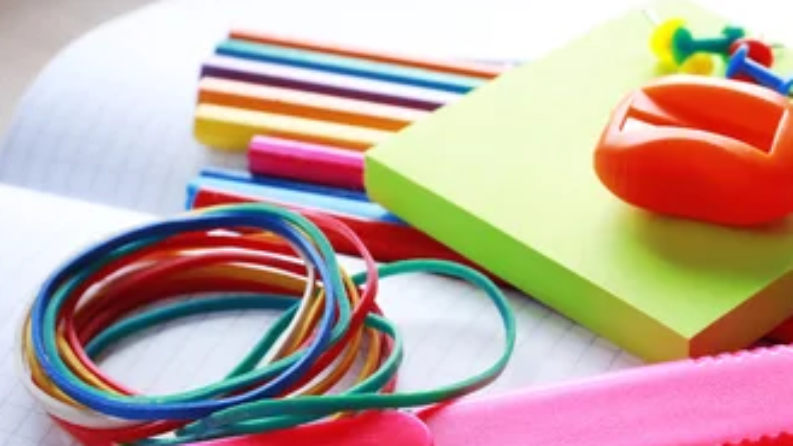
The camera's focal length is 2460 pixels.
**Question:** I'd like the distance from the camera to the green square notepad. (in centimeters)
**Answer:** Approximately 35.6 centimetres.

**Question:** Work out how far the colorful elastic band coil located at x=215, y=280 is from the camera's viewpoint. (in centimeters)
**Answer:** Estimated at 36.7 centimetres.

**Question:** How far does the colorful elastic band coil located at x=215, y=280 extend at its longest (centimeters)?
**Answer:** Around 6.9 centimetres, longest side.

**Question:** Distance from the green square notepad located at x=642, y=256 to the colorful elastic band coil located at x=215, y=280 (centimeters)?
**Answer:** About 6.5 centimetres, straight-line.

